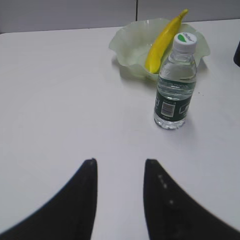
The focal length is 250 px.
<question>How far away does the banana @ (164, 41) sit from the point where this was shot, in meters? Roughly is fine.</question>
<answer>0.56</answer>
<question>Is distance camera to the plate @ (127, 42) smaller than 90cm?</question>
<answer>yep</answer>
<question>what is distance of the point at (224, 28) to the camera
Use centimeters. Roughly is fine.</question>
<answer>68</answer>
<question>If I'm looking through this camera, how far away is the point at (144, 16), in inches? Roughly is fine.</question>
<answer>27</answer>
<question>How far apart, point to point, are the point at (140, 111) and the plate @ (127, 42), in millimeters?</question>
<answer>204</answer>
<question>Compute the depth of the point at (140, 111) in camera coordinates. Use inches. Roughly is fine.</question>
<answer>19</answer>
